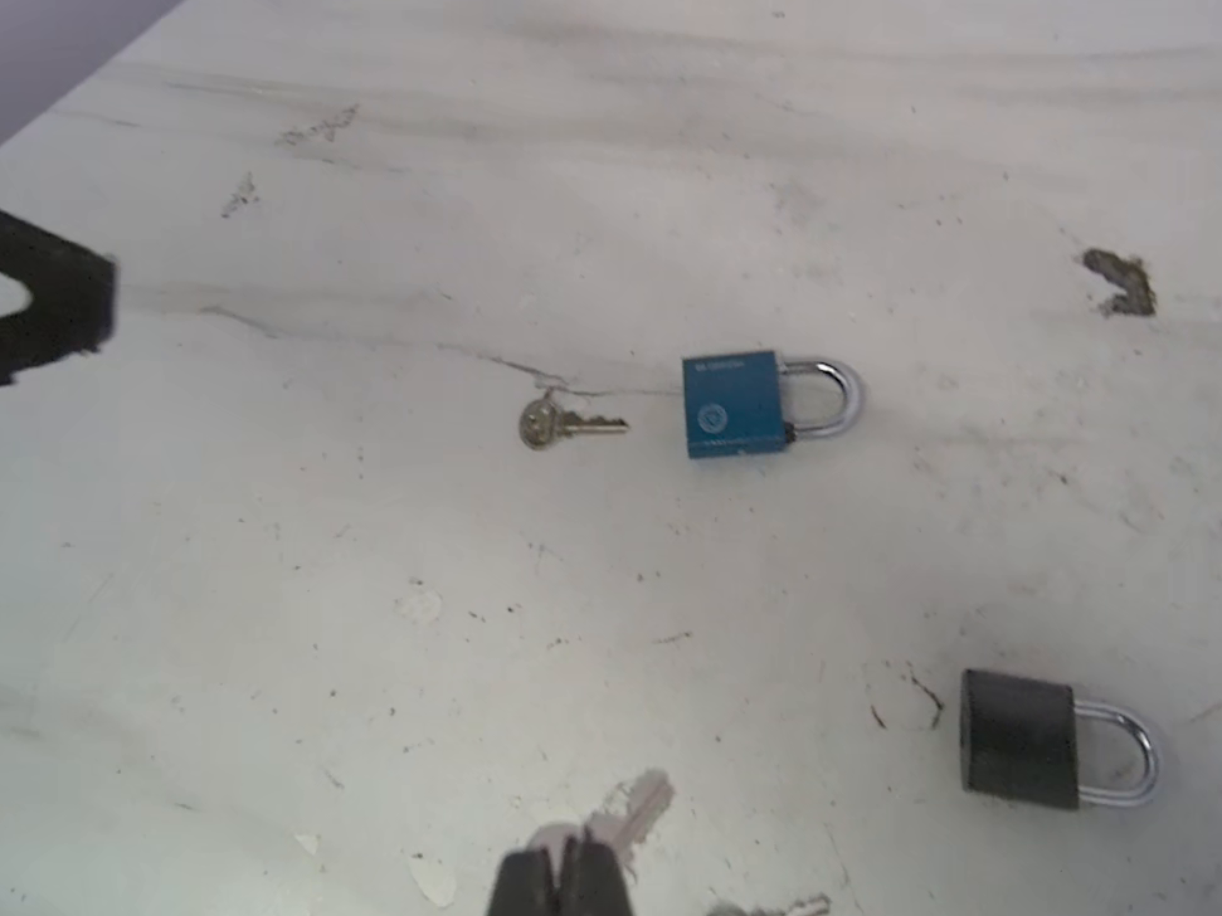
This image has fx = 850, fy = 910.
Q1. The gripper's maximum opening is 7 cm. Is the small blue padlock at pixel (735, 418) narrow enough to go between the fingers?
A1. Yes.

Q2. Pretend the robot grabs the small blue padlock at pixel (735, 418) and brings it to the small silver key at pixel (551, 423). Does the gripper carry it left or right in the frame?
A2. left

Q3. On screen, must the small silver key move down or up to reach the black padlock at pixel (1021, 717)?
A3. down

